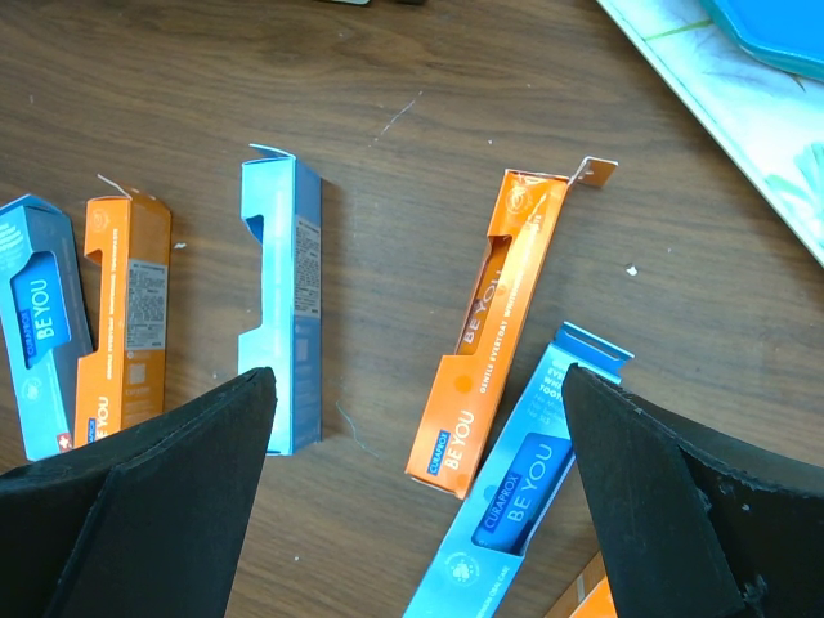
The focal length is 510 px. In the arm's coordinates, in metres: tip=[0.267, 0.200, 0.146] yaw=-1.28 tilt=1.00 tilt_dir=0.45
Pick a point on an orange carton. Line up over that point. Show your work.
Orange carton: pixel (496, 328)
Going straight down, the gripper lands at: (468, 374)
Offset right in the picture ≈ 0.014 m
Offset up in the picture ≈ 0.021 m
Picture right, in the arm's axes = (cos(yaw), sin(yaw)) = (cos(-1.28), sin(-1.28)) = (0.287, -0.958)
Picture up, in the arm's axes = (-sin(yaw), cos(yaw)) = (0.958, 0.287)
Move = offset right · picture right + offset up · picture up = 0.014 · (0.287, -0.958) + 0.021 · (0.958, 0.287) = (0.024, -0.007) m
Target = tip + move = (0.267, 0.200) + (0.024, -0.007) = (0.291, 0.193) m
Distance to move = √(0.024² + (-0.007)²) = 0.025 m
Lined up before moving (within 0.02 m)? 0.025 ≥ 0.02, so no
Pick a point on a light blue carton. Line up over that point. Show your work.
Light blue carton: pixel (283, 303)
Going straight down, the gripper lands at: (468, 374)
Offset right in the picture ≈ -0.098 m
Offset up in the picture ≈ 0.037 m
Picture right, in the arm's axes = (cos(yaw), sin(yaw)) = (cos(-1.28), sin(-1.28)) = (0.287, -0.958)
Picture up, in the arm's axes = (-sin(yaw), cos(yaw)) = (0.958, 0.287)
Move = offset right · picture right + offset up · picture up = -0.098 · (0.287, -0.958) + 0.037 · (0.958, 0.287) = (0.007, 0.105) m
Target = tip + move = (0.267, 0.200) + (0.007, 0.105) = (0.274, 0.305) m
Distance to move = √(0.007² + 0.105²) = 0.105 m
Lined up before moving (within 0.02 m)? 0.105 ≥ 0.02, so no
